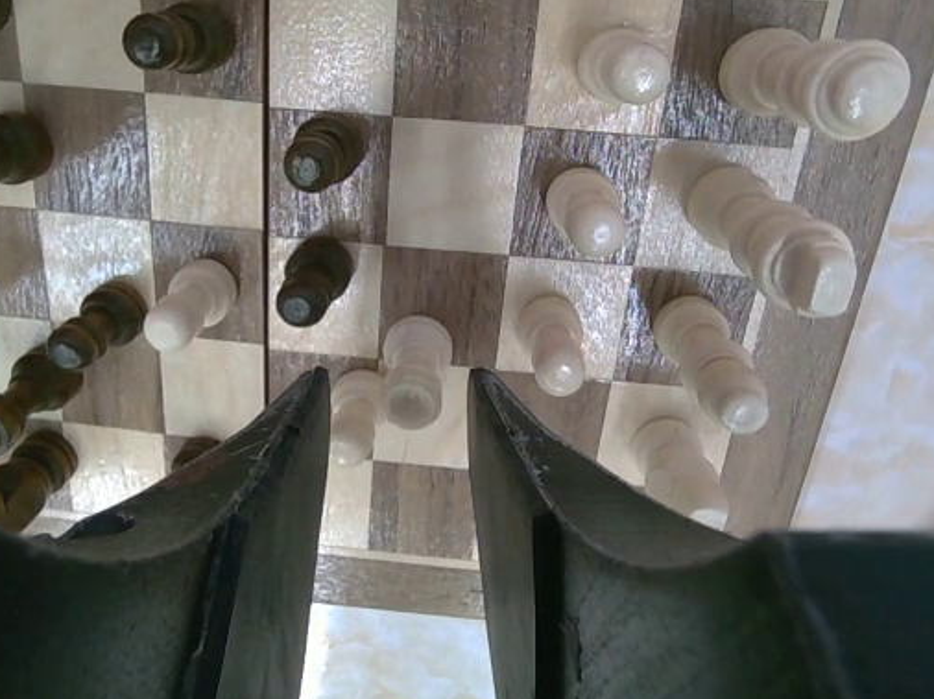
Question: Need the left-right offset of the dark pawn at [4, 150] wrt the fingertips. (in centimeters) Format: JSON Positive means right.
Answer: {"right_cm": -8.8}

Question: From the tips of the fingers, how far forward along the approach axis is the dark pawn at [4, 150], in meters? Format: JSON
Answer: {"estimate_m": 0.046}

